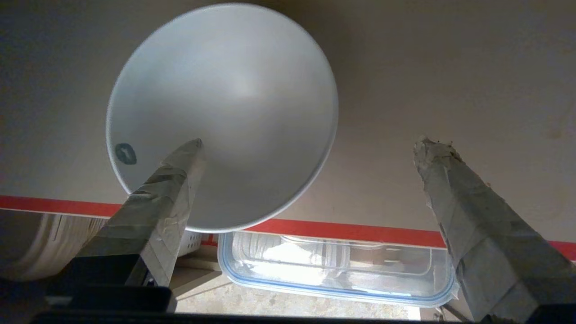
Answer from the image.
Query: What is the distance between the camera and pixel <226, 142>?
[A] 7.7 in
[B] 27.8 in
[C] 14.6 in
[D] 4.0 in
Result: A
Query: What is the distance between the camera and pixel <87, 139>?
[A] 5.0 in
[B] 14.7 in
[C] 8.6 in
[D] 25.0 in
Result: C
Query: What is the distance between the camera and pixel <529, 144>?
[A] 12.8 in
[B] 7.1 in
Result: B
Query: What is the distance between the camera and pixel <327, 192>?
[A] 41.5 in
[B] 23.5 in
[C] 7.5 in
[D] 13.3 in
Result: C
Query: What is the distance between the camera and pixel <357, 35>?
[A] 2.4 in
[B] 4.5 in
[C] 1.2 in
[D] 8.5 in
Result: D
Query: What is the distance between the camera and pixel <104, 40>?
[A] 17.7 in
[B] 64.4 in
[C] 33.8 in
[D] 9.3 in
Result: D
